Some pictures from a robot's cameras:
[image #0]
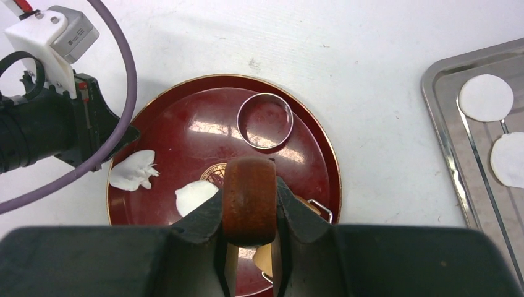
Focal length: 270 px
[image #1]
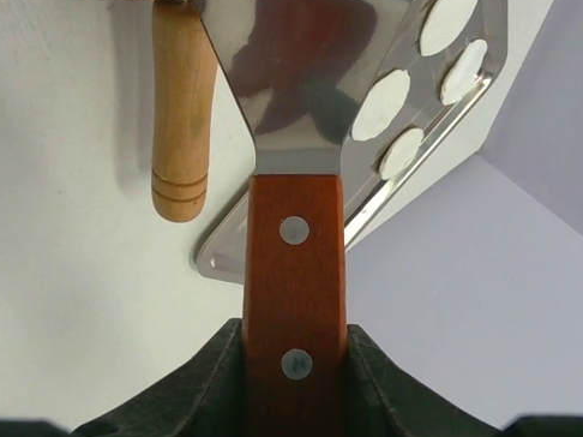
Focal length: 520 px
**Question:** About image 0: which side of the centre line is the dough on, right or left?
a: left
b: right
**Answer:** b

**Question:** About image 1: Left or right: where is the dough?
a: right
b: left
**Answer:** a

